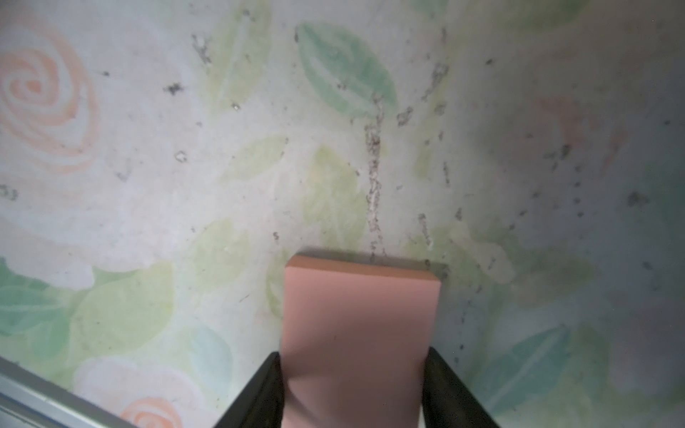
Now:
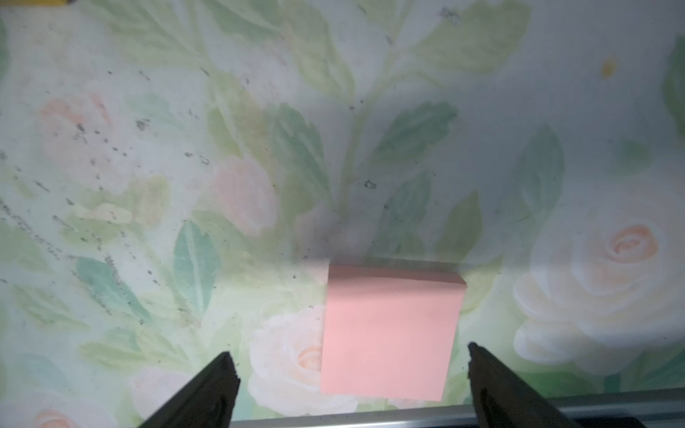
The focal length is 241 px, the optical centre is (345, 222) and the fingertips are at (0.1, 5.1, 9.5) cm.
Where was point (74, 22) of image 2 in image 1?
out of view
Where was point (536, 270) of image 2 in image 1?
out of view
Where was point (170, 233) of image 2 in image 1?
[531, 325]
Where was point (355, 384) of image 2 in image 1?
out of view
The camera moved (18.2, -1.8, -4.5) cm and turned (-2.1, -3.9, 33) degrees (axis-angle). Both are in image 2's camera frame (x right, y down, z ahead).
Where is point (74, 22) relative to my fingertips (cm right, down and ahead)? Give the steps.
Match in image 1: out of view, so can't triangulate
Depth ≈ 10.6 cm
Right of the camera ≈ -11.9 cm
Down from the camera ≈ -8.2 cm
From the fingertips = (right, down, depth) - fingertips = (-11.9, -8.2, 10.6) - (0.1, 5.1, 9.5) = (-12.0, -13.3, 1.1) cm
Would closing now pinch that exact spot? no
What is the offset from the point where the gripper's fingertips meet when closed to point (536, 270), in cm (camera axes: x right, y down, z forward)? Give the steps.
Match in image 1: out of view, so can't triangulate
Depth ≈ 14.4 cm
Right of the camera ≈ 11.4 cm
Down from the camera ≈ 2.7 cm
From the fingertips = (right, down, depth) - fingertips = (11.4, 2.7, 14.4) - (0.1, 5.1, 9.5) = (11.3, -2.4, 4.9) cm
Would closing now pinch that exact spot? no
